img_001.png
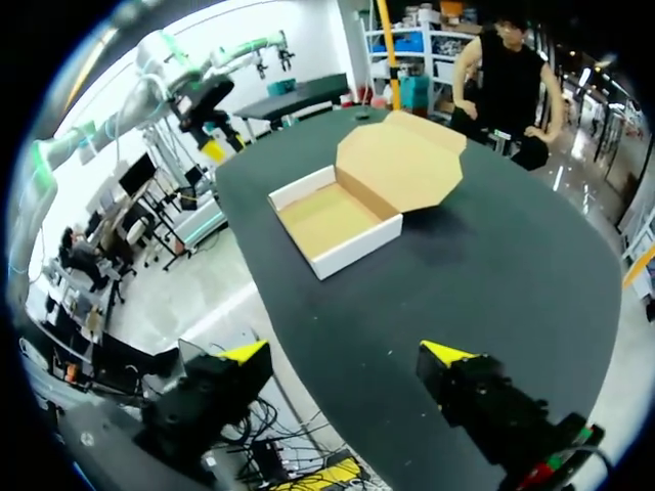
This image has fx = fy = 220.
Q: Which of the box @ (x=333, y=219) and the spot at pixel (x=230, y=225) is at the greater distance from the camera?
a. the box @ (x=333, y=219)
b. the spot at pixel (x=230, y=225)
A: b.
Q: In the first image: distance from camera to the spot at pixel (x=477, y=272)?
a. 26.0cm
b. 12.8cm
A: a.
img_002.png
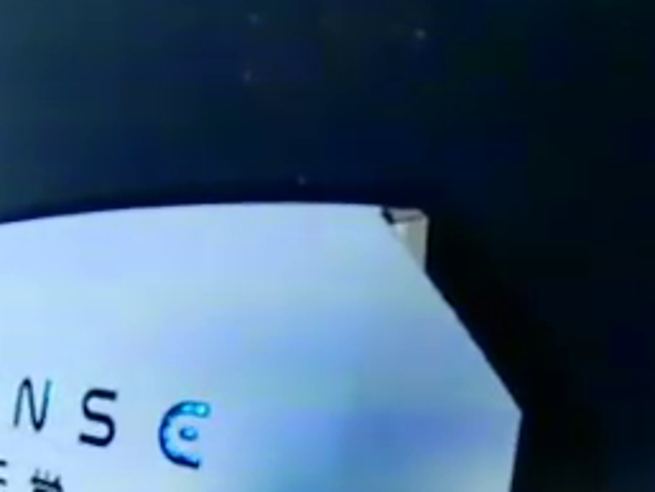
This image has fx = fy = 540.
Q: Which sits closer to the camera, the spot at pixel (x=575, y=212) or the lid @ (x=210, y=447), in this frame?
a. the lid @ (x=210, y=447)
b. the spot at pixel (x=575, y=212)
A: a.
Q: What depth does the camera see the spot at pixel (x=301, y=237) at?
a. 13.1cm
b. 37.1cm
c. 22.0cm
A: a.
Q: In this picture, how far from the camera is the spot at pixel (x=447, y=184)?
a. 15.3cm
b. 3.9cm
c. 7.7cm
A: a.
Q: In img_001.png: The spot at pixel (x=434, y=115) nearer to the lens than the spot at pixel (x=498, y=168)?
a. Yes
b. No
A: b.
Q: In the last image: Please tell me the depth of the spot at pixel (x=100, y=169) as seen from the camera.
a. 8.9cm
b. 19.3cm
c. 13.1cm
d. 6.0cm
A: b.
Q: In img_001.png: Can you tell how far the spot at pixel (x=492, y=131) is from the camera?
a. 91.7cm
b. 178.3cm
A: a.
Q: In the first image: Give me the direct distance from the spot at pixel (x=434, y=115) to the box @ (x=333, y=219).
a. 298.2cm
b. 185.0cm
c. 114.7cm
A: a.
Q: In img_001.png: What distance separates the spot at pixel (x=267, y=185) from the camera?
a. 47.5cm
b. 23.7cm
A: a.
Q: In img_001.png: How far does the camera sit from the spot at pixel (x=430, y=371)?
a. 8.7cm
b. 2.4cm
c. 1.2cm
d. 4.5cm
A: a.
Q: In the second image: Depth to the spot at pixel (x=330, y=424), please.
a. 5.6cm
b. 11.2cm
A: b.
